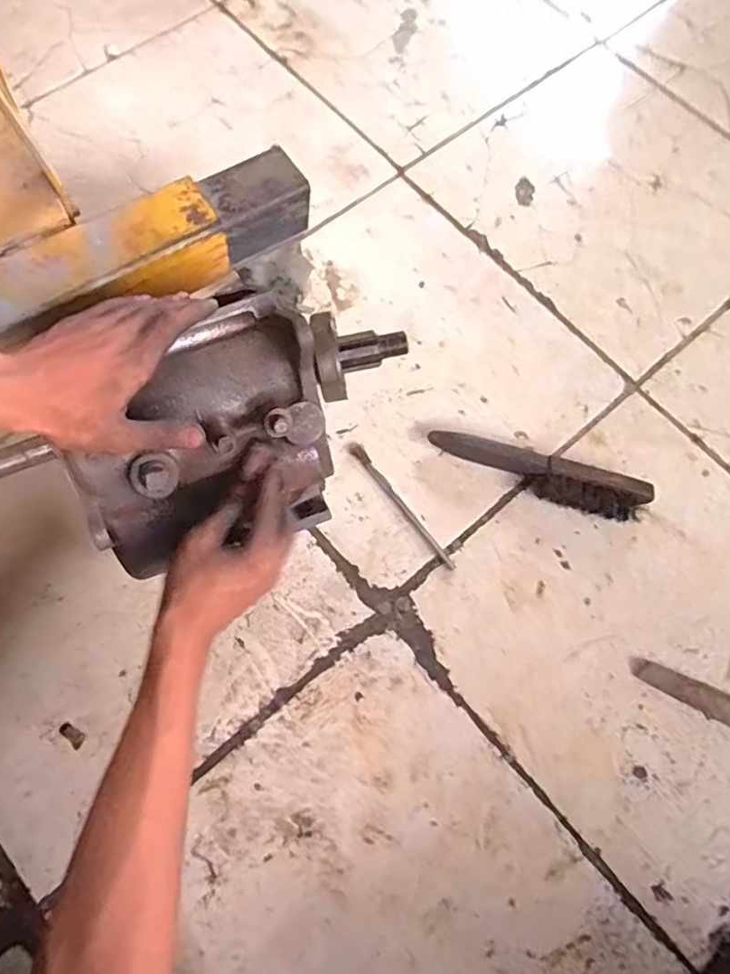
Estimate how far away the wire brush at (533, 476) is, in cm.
63.9
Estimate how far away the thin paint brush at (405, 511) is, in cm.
64.5
